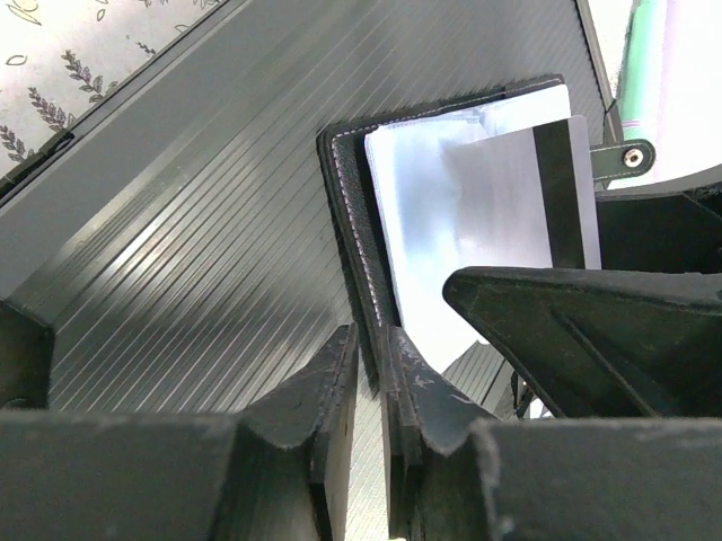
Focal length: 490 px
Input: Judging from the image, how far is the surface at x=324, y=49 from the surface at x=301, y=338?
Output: Somewhere around 9.0 cm.
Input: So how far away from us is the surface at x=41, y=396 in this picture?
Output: 10.9 cm or so.
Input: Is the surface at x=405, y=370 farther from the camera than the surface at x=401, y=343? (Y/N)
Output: N
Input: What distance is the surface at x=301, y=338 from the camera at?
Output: I'd estimate 15.5 cm.
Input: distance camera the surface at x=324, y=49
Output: The surface at x=324, y=49 sits about 14.9 cm away.
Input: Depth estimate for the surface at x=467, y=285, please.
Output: Approximately 15.2 cm.
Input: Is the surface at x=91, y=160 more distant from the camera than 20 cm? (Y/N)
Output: N
